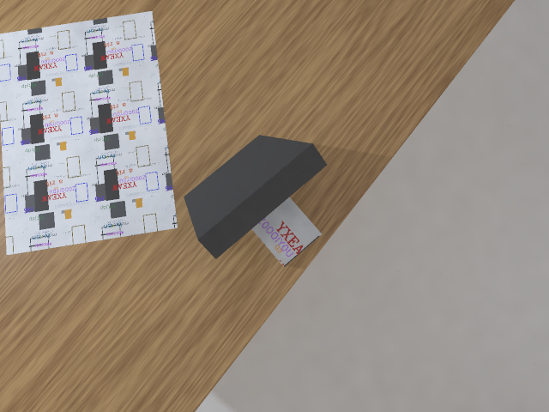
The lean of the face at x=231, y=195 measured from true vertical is 28 deg.
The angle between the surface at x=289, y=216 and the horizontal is 0 deg.
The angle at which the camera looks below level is 81 deg.
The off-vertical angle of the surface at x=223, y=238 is 62 deg.
